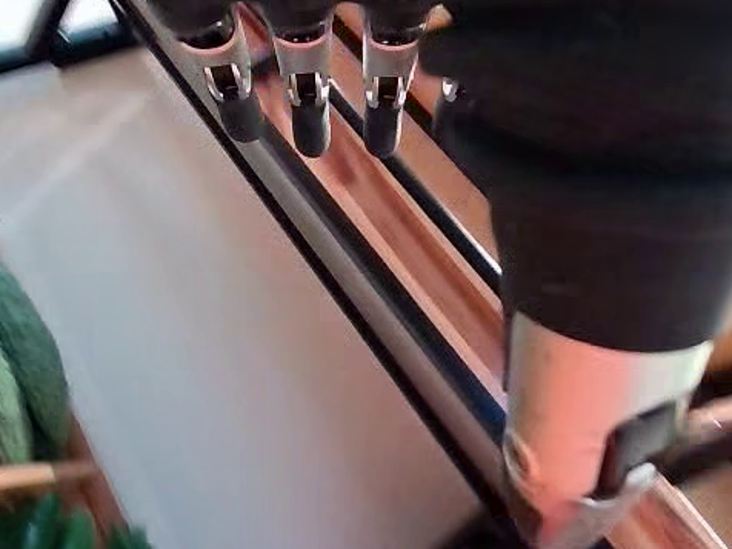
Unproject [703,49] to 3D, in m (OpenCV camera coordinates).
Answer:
(0.035, -0.023, 0.048)

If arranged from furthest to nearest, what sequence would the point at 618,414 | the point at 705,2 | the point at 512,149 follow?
the point at 618,414 → the point at 512,149 → the point at 705,2

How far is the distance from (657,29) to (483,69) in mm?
19

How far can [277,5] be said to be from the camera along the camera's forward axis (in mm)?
82

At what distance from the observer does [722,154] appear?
58mm

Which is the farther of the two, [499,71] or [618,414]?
[618,414]

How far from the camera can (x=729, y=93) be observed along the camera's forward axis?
50 mm

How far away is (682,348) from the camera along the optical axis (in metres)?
0.091

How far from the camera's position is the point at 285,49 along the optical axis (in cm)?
15.1

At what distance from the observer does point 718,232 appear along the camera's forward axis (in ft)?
0.204

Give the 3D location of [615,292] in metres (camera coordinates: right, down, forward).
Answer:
(0.040, 0.003, 0.076)

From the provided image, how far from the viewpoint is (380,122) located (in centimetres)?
18.3

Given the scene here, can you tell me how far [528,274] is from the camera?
0.082 meters

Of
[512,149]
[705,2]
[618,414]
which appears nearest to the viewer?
[705,2]

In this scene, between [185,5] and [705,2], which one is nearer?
[705,2]

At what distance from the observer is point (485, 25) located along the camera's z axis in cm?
5.8

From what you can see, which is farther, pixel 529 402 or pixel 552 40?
pixel 529 402

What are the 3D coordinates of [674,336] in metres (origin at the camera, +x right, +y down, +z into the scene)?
(0.055, 0.011, 0.085)

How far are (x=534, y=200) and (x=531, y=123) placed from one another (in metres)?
0.011

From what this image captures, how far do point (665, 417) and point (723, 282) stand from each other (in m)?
0.052

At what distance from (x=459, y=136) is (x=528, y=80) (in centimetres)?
1.6

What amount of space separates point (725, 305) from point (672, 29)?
0.158 ft

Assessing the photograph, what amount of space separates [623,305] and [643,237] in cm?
1.7
